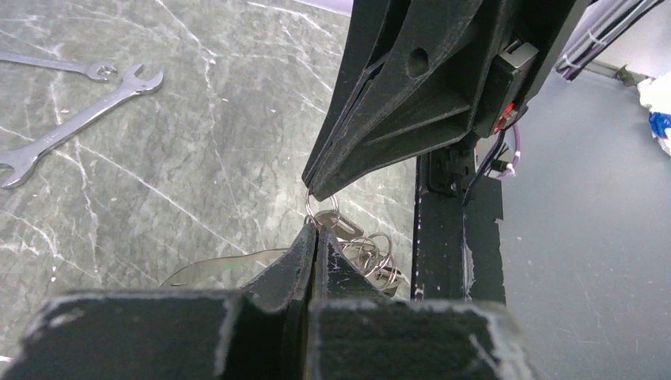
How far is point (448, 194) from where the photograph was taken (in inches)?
18.13

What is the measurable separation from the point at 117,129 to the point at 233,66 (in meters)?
0.180

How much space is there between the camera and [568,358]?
0.391 metres

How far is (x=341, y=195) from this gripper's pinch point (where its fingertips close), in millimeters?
284

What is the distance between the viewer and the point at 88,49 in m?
0.458

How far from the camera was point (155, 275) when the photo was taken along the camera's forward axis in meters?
0.344

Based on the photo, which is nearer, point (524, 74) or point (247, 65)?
point (524, 74)

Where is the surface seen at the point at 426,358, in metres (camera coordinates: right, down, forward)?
(0.008, 0.015, 0.031)

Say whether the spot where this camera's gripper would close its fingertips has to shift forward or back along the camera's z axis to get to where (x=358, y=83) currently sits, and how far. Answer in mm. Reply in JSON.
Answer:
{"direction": "back", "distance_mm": 20}

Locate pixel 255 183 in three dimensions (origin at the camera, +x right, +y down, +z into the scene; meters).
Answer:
(-0.097, -0.011, 0.417)

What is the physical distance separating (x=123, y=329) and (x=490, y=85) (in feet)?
0.451

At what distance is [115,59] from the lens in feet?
1.511

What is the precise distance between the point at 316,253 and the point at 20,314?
35.2 centimetres

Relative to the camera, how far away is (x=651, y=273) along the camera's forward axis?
18.80 inches

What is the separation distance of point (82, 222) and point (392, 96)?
0.374 meters

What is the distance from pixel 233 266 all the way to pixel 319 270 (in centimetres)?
29.5

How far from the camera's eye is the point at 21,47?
0.438 metres

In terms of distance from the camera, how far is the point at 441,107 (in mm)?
143

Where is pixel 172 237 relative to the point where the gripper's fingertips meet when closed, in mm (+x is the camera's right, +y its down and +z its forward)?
(-169, 31, 216)

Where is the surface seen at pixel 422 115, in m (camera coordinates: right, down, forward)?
(0.037, -0.032, 0.143)

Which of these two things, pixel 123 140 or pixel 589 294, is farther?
pixel 589 294

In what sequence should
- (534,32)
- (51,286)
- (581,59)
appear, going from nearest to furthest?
1. (534,32)
2. (51,286)
3. (581,59)

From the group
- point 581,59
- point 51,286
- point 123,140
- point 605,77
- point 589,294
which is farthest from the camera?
point 605,77

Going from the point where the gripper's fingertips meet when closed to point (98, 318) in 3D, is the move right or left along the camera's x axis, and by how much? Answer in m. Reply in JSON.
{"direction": "left", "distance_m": 0.017}

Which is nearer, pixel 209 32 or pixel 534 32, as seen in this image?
pixel 534 32

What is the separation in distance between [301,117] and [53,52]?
13.18 inches

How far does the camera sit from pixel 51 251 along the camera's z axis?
335mm
